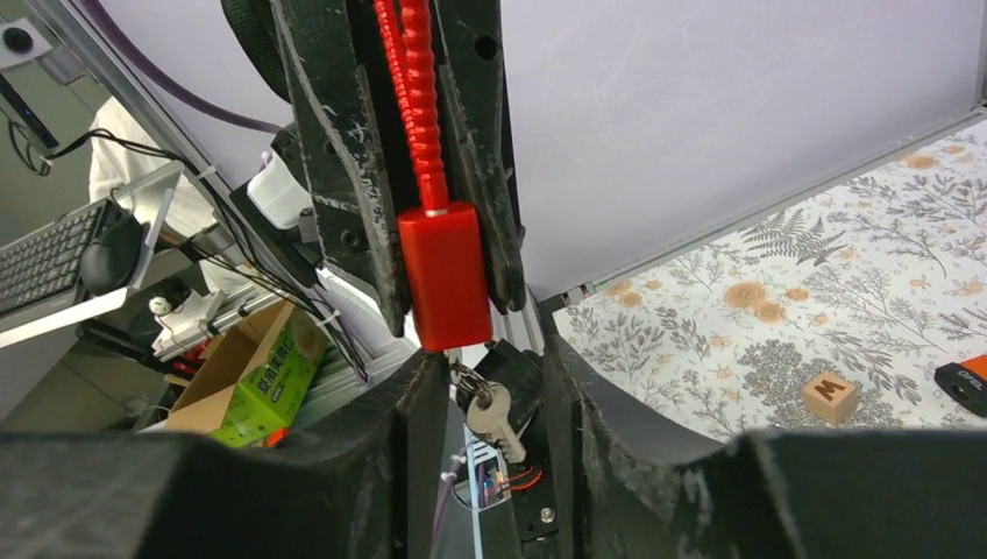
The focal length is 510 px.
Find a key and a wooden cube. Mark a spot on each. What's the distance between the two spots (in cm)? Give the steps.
Key: at (488, 424), depth ≈ 45.6 cm
Wooden cube: at (831, 393), depth ≈ 43.7 cm
Offset across the image ≈ 30.3 cm
Depth offset = 45.6 - 43.7 = 1.9 cm
Total distance = √(offset across the image² + depth offset²) = √(30.3² + 1.9²) = 30.4 cm
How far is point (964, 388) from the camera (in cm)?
40.3
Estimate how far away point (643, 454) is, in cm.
6.4
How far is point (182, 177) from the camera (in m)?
0.631
